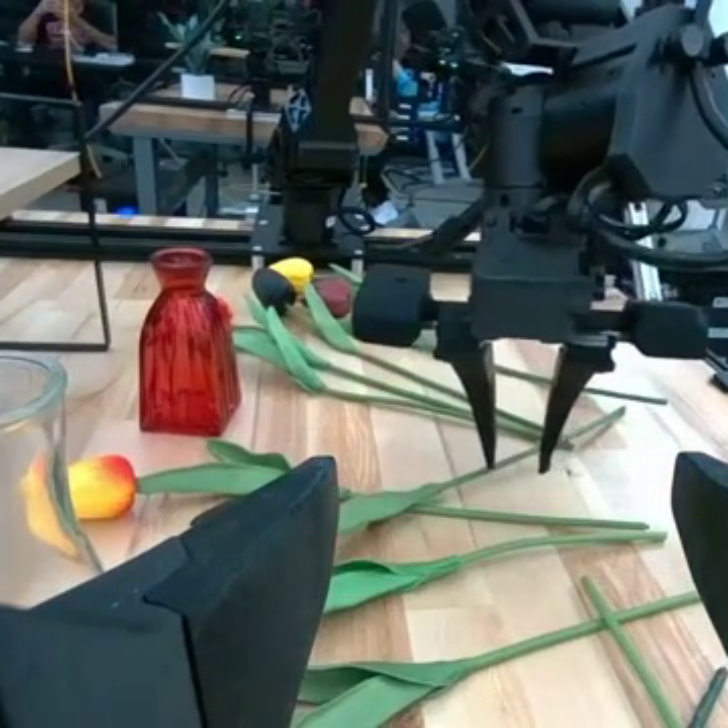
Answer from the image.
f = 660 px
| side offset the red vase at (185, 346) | Left 17.6 cm |
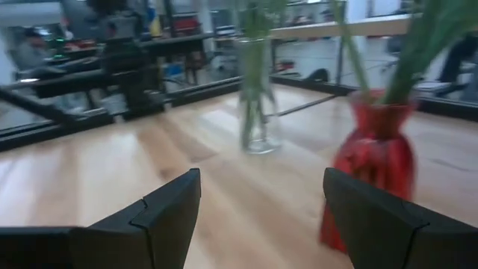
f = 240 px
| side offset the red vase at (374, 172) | Right 7.2 cm |
